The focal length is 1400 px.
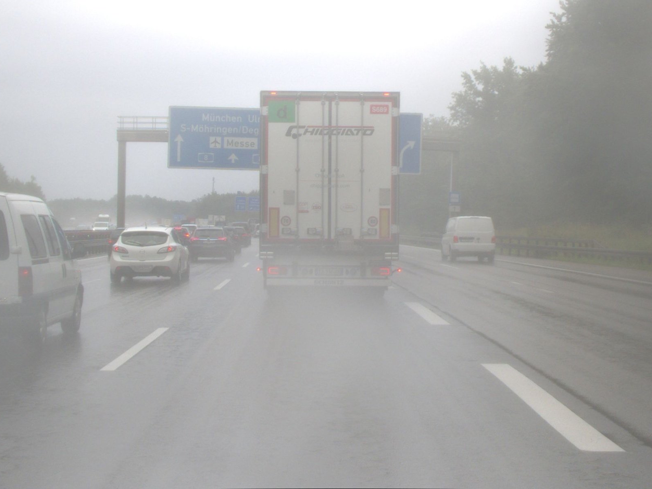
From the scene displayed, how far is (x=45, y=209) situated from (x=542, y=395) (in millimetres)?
6984

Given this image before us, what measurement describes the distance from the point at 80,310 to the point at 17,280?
2.52ft

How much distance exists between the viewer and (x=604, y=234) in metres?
78.7

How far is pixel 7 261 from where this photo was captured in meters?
15.5

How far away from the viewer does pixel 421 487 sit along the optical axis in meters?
25.4

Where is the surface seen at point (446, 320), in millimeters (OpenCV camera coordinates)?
(1902, 1194, 22095)

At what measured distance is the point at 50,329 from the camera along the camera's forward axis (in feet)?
51.0

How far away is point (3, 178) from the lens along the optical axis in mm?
15477

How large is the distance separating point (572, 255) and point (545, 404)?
6221cm

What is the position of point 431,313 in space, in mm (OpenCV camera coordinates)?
(1796, 1161, 23749)

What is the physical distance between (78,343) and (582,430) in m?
6.96

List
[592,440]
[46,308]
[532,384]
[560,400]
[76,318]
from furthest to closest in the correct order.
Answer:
1. [76,318]
2. [46,308]
3. [532,384]
4. [560,400]
5. [592,440]

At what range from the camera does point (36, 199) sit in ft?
53.4

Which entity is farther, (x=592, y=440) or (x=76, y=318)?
(x=76, y=318)

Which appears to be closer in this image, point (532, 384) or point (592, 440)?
point (592, 440)

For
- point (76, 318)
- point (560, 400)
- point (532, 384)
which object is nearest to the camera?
point (560, 400)

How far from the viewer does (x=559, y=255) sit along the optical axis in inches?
2997

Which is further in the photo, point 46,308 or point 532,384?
point 46,308

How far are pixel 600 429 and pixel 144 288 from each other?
83.0 feet

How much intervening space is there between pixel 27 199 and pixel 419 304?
452 inches

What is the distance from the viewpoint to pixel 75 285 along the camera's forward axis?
17872 mm

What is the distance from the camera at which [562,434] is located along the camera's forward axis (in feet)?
33.6

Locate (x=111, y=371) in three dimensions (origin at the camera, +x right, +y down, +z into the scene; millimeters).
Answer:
(-2180, 1280, 14200)
